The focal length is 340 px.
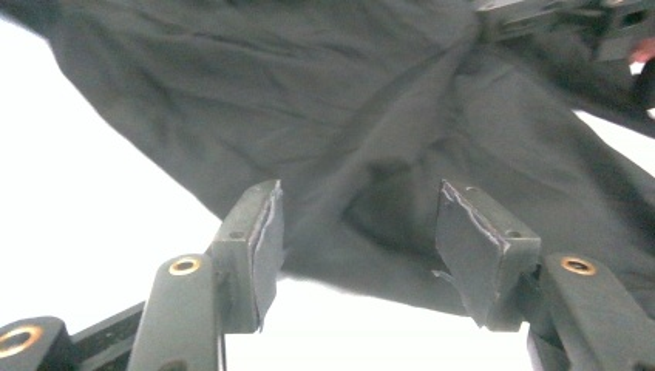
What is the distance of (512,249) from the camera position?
0.220 ft

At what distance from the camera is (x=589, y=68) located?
224 millimetres

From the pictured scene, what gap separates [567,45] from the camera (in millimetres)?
220

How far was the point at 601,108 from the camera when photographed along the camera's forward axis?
226 mm

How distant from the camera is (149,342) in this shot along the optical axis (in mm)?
50

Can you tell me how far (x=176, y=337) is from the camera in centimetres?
5.1
